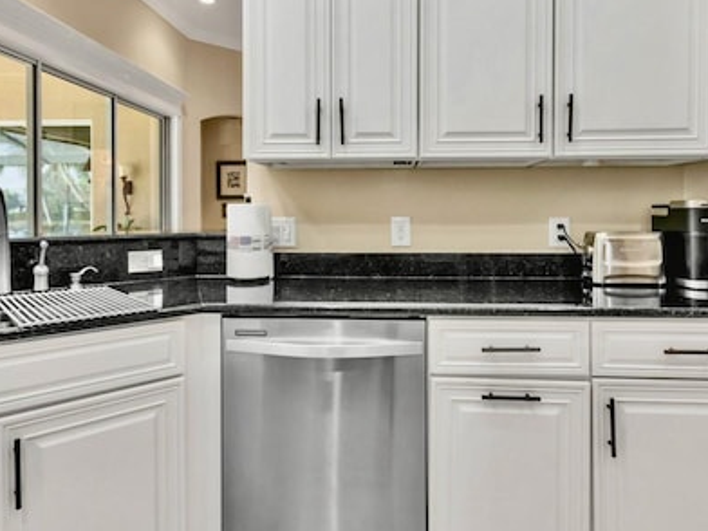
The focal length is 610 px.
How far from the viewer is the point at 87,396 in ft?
5.19

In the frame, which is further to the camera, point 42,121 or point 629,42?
point 42,121

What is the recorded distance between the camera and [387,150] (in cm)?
211

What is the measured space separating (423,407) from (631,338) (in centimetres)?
64

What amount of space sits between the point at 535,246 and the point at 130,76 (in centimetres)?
240

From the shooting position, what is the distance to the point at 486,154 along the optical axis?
210 centimetres

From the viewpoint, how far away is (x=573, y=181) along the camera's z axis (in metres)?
2.38

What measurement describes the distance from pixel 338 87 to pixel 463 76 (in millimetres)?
432

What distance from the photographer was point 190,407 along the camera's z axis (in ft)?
6.07

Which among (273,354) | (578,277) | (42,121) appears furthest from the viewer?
(42,121)

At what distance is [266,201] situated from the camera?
2435 millimetres

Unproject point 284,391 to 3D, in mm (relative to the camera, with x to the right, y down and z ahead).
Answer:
(-213, 378, 1864)

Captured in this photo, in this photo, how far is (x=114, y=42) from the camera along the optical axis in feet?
11.2

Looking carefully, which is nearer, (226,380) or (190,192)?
(226,380)

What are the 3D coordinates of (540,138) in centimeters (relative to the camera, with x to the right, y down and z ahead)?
(64, -44, 208)

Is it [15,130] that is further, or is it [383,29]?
[15,130]

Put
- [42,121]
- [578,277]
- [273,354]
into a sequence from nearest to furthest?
1. [273,354]
2. [578,277]
3. [42,121]

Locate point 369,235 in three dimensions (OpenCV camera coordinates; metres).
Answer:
(0.06, -0.12, 2.44)

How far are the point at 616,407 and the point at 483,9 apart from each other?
1343 millimetres

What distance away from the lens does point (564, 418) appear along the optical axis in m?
1.82

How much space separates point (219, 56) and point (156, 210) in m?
0.83

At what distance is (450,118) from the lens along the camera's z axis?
2.08m

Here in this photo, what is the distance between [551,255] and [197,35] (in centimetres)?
202
